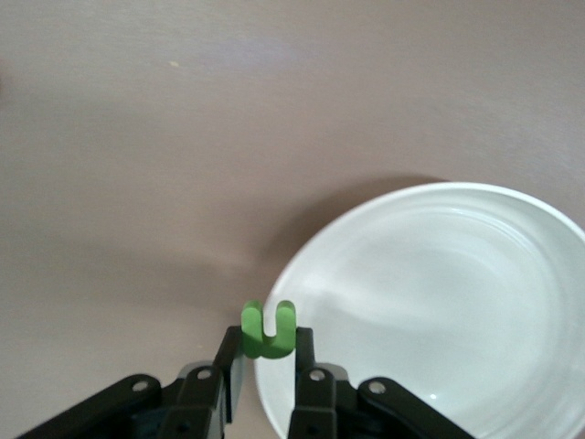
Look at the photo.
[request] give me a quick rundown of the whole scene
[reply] A round white plate or shallow dish sits on a plain beige-grey surface, running off the right side of the frame. Black gripper arms come in from the bottom, with a green U-shaped piece between their tips overlapping the dish's left edge. The dish looks empty and there's a soft shadow to its upper left.
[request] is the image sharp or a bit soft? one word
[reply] Soft
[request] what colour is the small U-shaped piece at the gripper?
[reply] The U-shaped piece is green.
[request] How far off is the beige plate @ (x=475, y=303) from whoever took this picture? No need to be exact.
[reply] ~21 centimetres
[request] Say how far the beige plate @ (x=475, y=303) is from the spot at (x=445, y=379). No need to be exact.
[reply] ~5 centimetres
